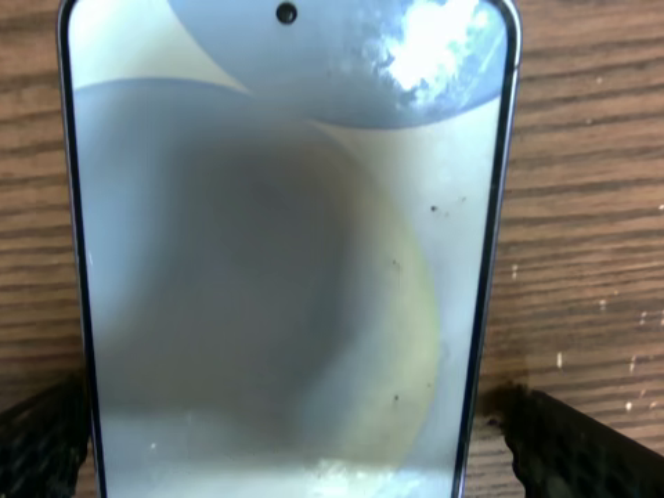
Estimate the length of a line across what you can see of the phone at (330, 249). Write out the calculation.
Actual span ≈ 7.8 cm
Edge pixels: (76, 249), (493, 249)
Span in the image = 493 − 76 = 417 px
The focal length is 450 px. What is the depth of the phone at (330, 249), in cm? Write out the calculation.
Distance from the camera = focal length × actual span ÷ span in the image = 450 × 7.8 ÷ 417 = 8.4 cm
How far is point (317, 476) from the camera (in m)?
0.09
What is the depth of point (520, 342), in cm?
9.4
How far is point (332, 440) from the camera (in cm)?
9.3
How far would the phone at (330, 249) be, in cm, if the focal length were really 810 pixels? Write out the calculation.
Distance from the camera = focal length × actual span ÷ span in the image = 810 × 7.8 ÷ 417 = 15.2 cm
